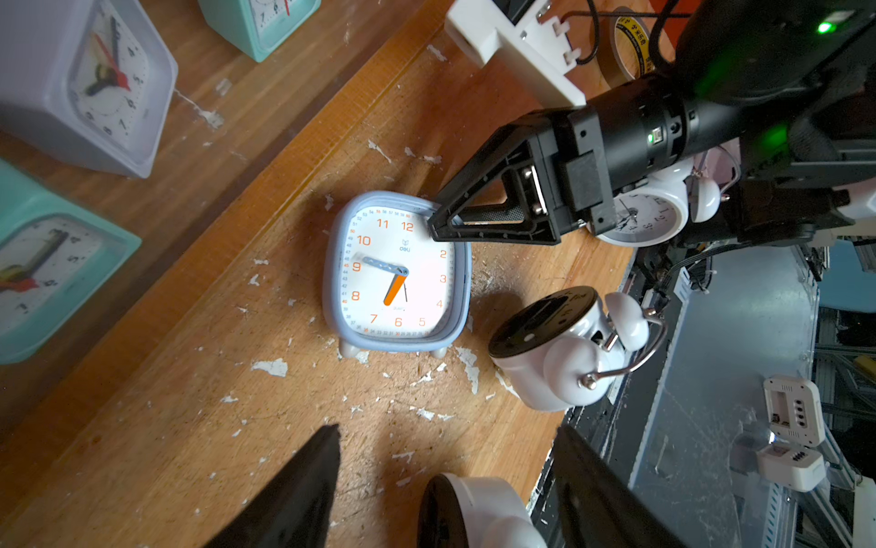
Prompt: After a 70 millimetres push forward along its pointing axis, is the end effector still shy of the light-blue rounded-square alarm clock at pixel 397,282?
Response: Yep.

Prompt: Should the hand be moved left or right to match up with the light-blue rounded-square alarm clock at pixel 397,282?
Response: Left.

